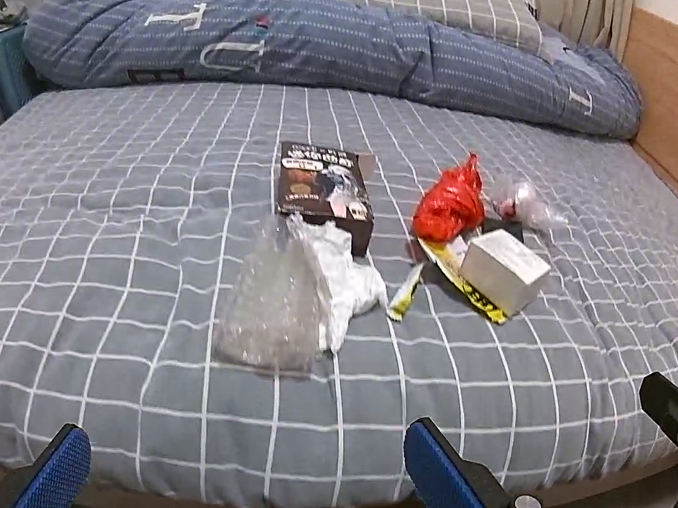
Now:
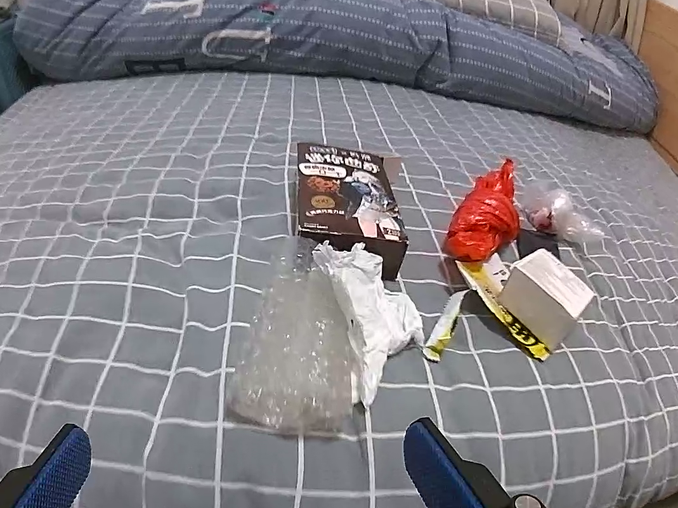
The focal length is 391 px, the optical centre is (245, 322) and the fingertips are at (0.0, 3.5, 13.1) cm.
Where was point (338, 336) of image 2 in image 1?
[308, 290]
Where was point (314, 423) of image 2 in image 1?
[287, 360]
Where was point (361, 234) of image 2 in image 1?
[332, 215]
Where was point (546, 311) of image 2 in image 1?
[502, 281]
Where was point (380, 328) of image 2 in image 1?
[347, 289]
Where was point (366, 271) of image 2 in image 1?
[337, 245]
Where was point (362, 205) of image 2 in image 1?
[335, 192]
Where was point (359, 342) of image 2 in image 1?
[326, 295]
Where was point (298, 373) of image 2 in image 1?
[273, 317]
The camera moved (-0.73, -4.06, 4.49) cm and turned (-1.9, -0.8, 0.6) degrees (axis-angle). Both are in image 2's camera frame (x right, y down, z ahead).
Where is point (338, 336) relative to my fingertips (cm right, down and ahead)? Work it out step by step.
Same point in image 1: (308, 290)
Lens distortion: small
With the camera's turn undone = (308, 290) rotated by (1.9, 0.8, -0.6) degrees = (313, 276)
Parallax in y = 276 - 336 = -60 px
Pixels from centre = 276 - 322 = -46 px
Depth = (focal length × move down - pixels from centre × move ahead) / parallax = (391 × (-4.06) - (-46) × 4.49) / (-60) = (-1587.46 - (-206.54)) / (-60) = -1380.92 / (-60) = 23.0 cm
Right of the camera ≈ 5.6 cm
Down from the camera ≈ 0.9 cm
Offset = (right, down, depth) - fingertips = (5.6, 0.9, 23.0) - (0.0, 3.5, 13.1) = (5.6, -2.6, 9.9) cm
Between the fingers? no
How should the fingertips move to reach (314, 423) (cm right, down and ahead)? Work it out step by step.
Same point in image 1: (287, 360)
Lens distortion: small
With the camera's turn undone = (287, 360) rotated by (1.9, 0.8, -0.6) degrees = (293, 347)
Parallax in y = 347 - 423 = -76 px
Pixels from centre = 347 - 322 = 25 px
Depth = (focal length × move down - pixels from centre × move ahead) / parallax = (391 × (-4.06) - 25 × 4.49) / (-76) = (-1587.46 - 112.25) / (-76) = -1699.71 / (-76) = 22.4 cm
Right of the camera ≈ 4.1 cm
Down from the camera ≈ 6.0 cm
Offset = (right, down, depth) - fingertips = (4.1, 6.0, 22.4) - (0.0, 3.5, 13.1) = (4.1, 2.5, 9.3) cm
Between the fingers? no
